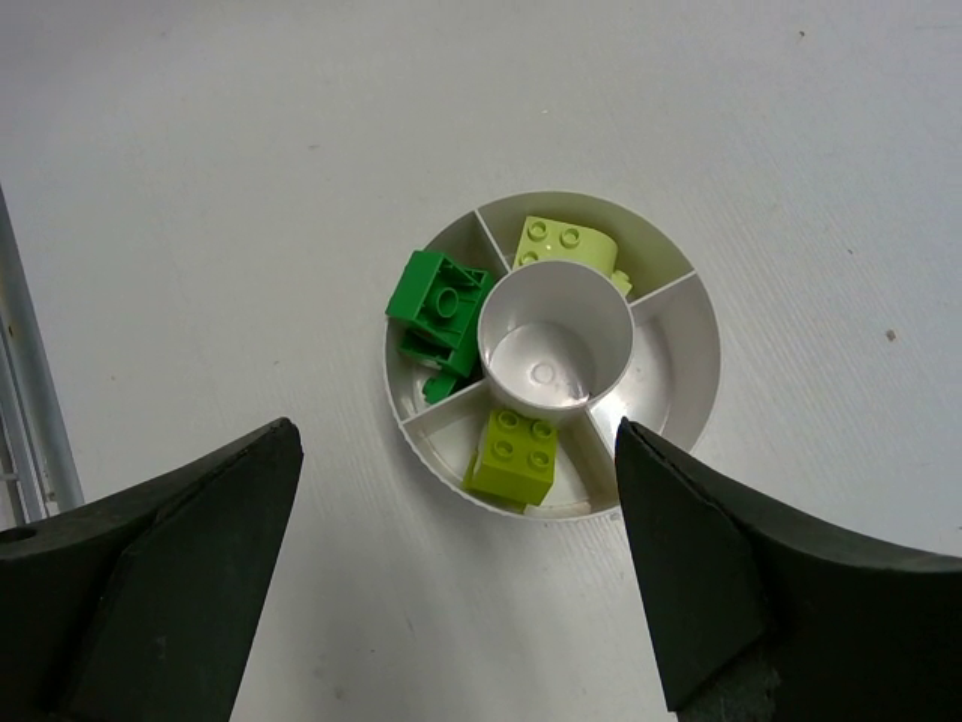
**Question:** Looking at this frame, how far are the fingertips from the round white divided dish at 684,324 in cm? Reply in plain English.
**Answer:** Distance from the fingertips to the round white divided dish at 684,324: 17.6 cm.

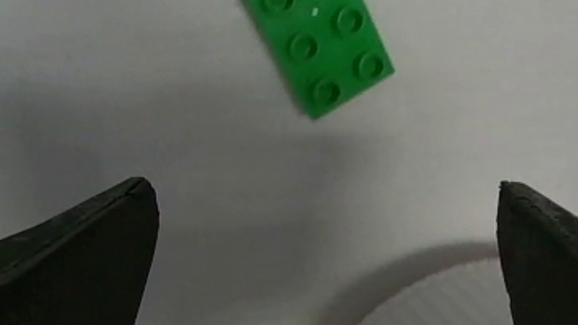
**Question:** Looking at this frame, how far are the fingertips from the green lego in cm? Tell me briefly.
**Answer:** Distance from the fingertips to the green lego: 6.5 cm.

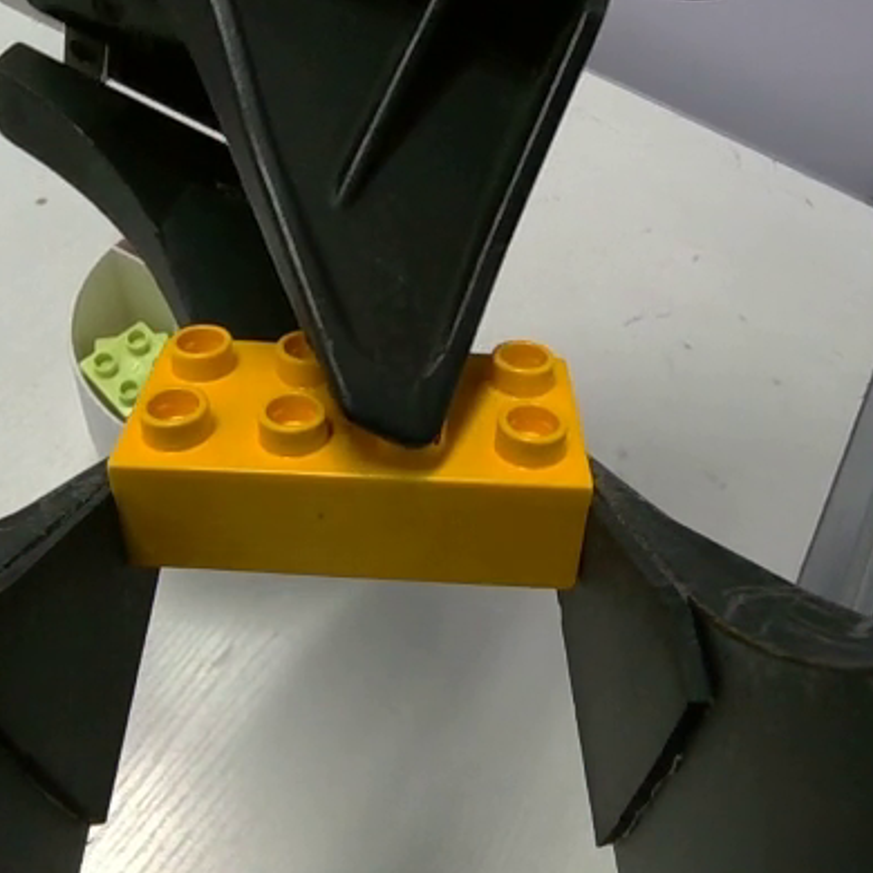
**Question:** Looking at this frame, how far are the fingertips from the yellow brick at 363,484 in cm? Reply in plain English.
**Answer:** Distance from the fingertips to the yellow brick at 363,484: 3.6 cm.

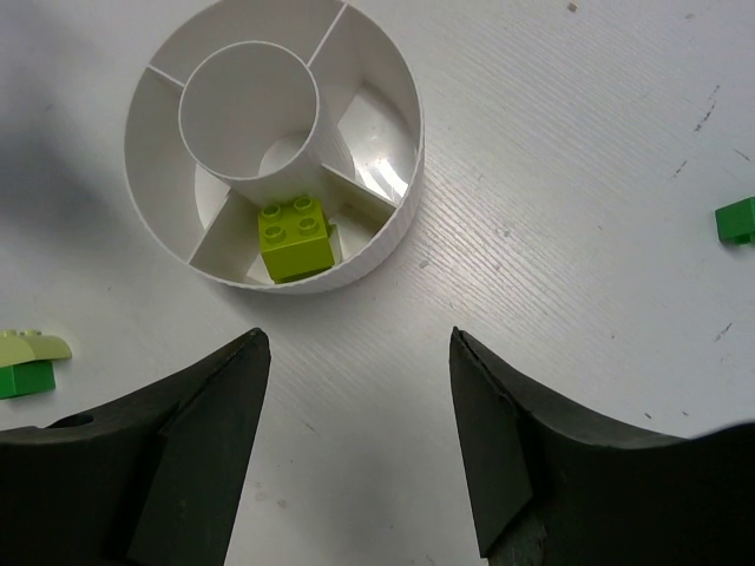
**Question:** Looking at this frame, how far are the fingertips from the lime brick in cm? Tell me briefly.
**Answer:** Distance from the fingertips to the lime brick: 8.2 cm.

